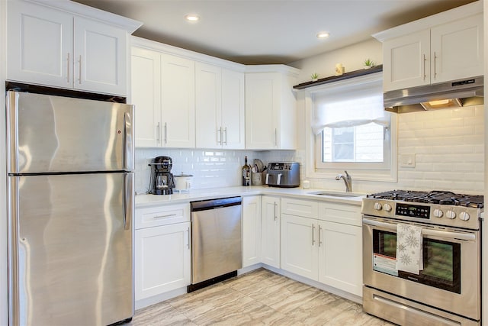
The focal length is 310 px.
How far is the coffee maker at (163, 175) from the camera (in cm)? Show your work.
Edge pixels: (161, 155), (161, 194)
True span ≈ 39.1 cm
Span in pixels = 194 − 155 = 39 px
Depth = focal length × true span ÷ span in pixels = 310 × 39.1 ÷ 39 = 310.8 cm
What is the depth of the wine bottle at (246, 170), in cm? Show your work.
Edge pixels: (245, 156), (246, 186)
True span ≈ 38.2 cm
Span in pixels = √((246 − 245)² + (186 − 156)²) = 30 px
Depth = focal length × true span ÷ span in pixels = 310 × 38.2 ÷ 30 = 394.7 cm
